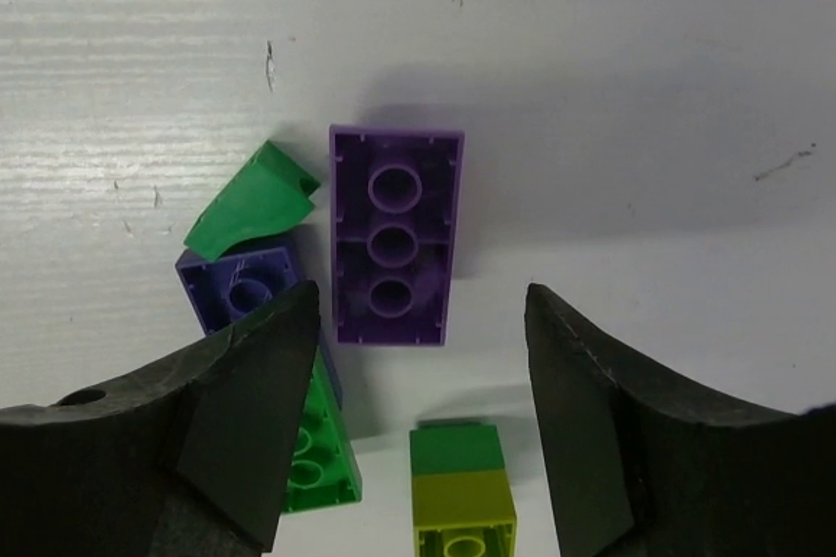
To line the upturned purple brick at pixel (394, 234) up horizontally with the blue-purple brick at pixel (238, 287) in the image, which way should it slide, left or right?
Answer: left
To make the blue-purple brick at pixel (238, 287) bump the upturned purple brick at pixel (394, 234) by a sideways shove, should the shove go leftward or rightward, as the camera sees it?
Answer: rightward
